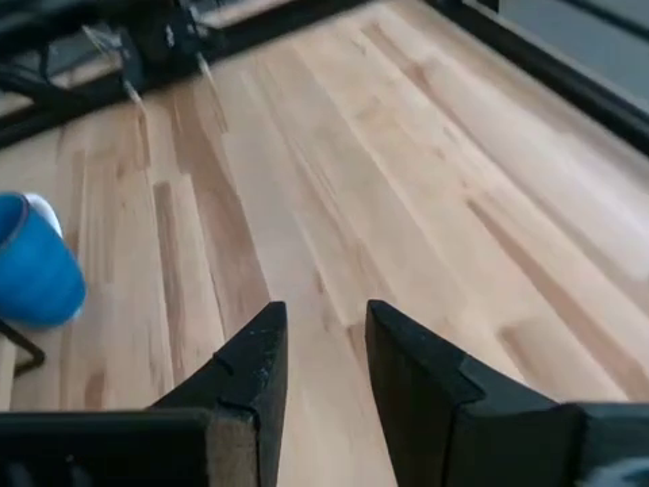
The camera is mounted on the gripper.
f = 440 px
- Is the blue mug within a radius of 170mm around the gripper fingertips? (Y/N)
- N
